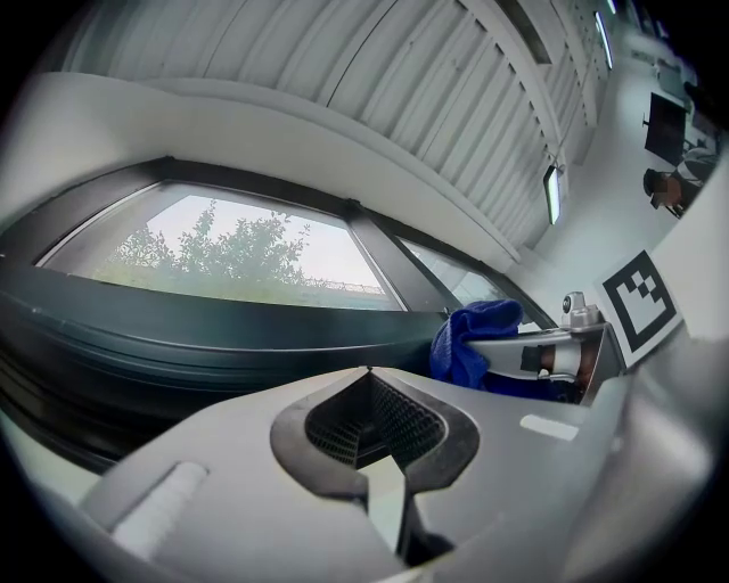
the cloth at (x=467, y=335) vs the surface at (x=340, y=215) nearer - The cloth at (x=467, y=335).
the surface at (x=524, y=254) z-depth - 2.173m.
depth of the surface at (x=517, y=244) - 2.190m.
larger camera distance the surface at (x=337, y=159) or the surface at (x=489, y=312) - The surface at (x=337, y=159).
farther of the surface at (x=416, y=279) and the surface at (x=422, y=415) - The surface at (x=416, y=279).
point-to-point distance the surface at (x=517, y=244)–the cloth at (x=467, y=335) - 3.179m.
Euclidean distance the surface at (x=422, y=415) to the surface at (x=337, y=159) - 0.932m.
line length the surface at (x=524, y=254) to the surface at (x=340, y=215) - 2.999m.
